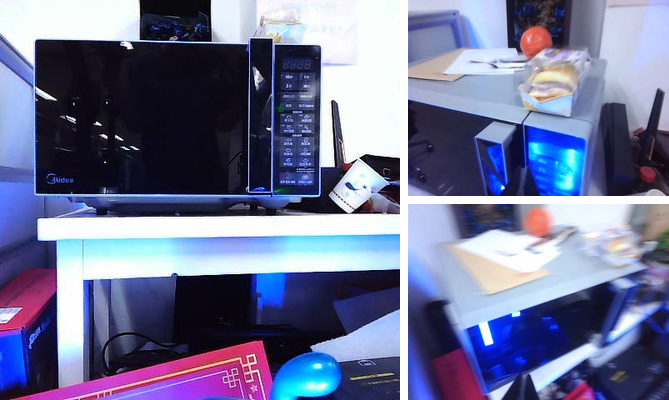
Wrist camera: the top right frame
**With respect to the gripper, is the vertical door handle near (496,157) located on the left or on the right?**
left

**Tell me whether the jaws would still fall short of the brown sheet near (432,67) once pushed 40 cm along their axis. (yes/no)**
no

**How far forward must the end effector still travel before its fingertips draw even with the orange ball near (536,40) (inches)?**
14.3 in

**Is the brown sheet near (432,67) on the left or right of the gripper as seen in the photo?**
left

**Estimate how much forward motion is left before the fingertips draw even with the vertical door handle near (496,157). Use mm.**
82 mm

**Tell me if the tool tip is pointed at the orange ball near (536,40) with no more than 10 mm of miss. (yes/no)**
no

